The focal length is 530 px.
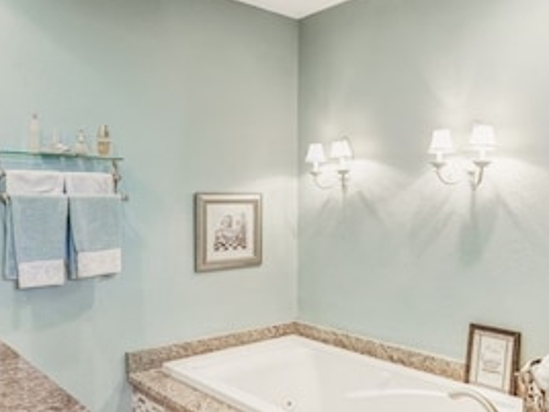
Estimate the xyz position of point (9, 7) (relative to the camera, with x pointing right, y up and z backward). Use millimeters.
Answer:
(-1192, 928, -2664)

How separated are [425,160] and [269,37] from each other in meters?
1.39

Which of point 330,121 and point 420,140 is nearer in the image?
point 420,140

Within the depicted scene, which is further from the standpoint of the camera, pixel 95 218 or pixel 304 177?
pixel 304 177

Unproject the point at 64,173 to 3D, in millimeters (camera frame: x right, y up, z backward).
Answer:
(-978, 161, -2743)

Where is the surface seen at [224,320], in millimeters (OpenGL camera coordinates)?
(-267, -703, -3323)

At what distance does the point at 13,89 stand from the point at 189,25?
3.31 feet

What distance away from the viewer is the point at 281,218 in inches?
141

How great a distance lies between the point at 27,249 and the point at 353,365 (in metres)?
1.76

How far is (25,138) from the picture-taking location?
8.90 feet

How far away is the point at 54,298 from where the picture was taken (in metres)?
2.81

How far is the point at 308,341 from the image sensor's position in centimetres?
337

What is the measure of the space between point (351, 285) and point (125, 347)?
131cm

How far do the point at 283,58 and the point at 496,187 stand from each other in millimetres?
1751

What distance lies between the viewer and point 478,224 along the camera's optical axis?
98.8 inches

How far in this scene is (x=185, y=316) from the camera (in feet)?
10.5

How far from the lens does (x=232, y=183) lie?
335cm

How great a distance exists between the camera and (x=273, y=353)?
3.20m

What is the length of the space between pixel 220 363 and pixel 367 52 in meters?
1.99

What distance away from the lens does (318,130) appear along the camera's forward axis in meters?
3.45

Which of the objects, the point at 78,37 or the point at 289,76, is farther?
the point at 289,76
